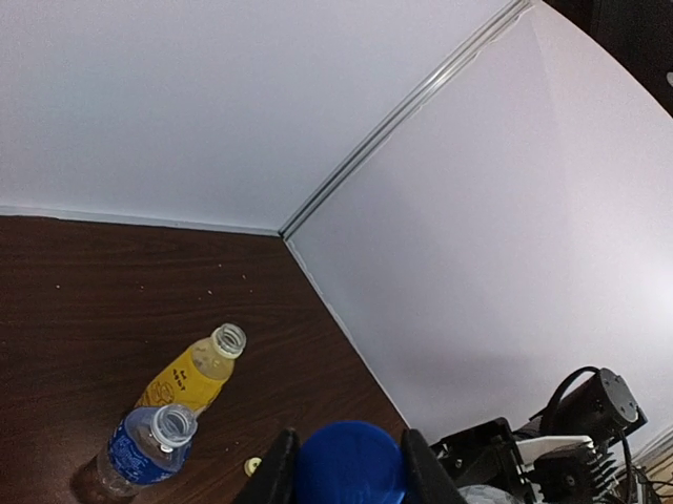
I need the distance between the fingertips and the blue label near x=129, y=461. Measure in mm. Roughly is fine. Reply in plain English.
The distance from the fingertips to the blue label near x=129, y=461 is 233mm.
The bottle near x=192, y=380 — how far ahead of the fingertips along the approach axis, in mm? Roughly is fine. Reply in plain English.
The gripper's remaining advance to be level with the bottle near x=192, y=380 is 161mm.
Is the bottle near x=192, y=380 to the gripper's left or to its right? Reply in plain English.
The side of the gripper that the bottle near x=192, y=380 is on is the left.
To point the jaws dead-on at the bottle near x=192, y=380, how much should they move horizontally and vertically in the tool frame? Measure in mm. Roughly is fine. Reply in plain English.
The alignment correction needed for the bottle near x=192, y=380 in the tool frame is 145mm to the left and 135mm down.
